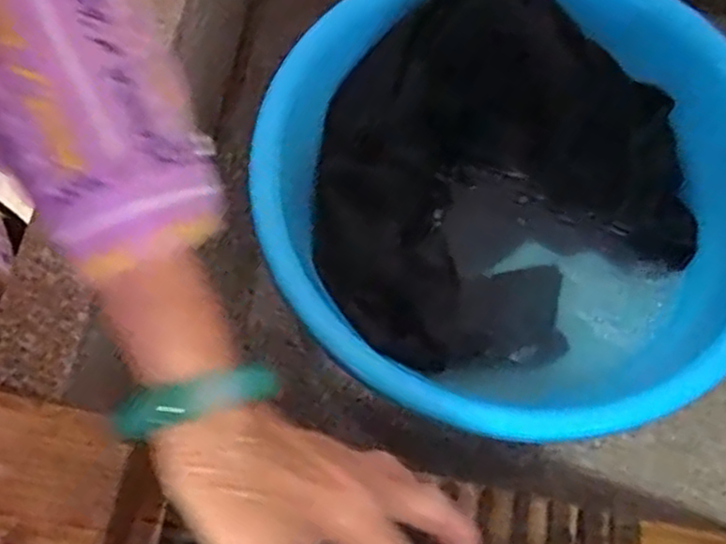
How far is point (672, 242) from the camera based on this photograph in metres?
0.536

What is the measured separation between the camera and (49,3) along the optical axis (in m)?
0.255

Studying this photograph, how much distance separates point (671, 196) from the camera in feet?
1.768

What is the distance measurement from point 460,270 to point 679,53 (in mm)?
222

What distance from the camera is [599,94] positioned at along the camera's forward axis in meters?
0.541

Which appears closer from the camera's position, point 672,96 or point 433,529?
point 433,529

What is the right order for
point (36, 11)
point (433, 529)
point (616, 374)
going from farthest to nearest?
point (616, 374) → point (433, 529) → point (36, 11)

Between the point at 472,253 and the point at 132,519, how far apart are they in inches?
11.84

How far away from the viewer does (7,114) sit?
271mm

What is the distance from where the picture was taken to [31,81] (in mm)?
260

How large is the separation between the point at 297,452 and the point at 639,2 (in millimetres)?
419

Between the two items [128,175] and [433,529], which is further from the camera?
[433,529]

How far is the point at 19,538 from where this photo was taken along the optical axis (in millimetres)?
343

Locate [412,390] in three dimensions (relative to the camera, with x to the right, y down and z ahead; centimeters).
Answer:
(2.9, 6.8, 42.7)

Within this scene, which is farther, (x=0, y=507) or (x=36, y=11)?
(x=0, y=507)

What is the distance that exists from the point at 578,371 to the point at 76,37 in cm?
39.3

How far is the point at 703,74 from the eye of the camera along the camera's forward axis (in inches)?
19.92

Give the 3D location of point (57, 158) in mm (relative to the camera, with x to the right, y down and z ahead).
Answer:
(-111, -42, 268)

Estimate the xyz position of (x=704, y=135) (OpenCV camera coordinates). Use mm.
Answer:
(250, -100, 523)

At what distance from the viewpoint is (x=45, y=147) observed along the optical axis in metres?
0.270

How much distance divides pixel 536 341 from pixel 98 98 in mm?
366

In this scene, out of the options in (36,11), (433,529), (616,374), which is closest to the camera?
(36,11)

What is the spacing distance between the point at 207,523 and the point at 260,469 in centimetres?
2.4
